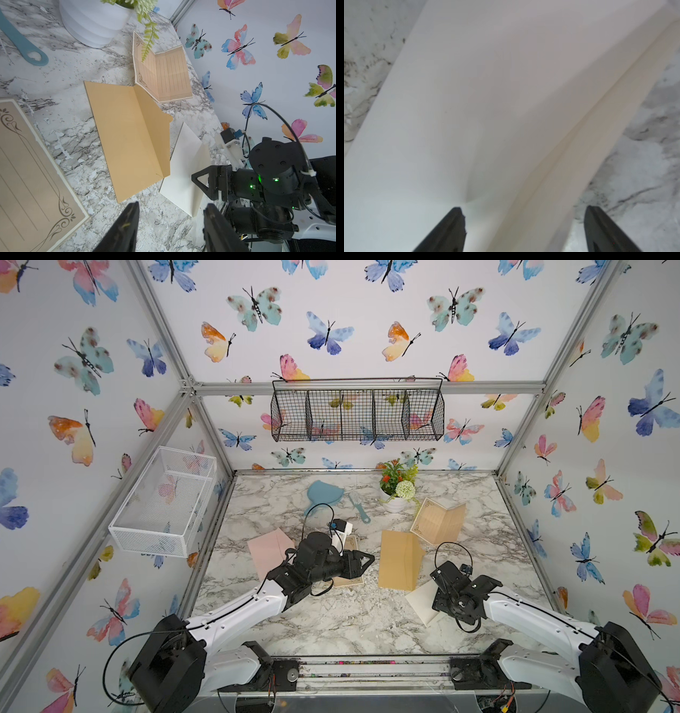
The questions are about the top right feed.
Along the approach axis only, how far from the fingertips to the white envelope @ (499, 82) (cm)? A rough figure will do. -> 3 centimetres.
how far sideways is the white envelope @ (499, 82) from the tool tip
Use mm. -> Left 13 millimetres.
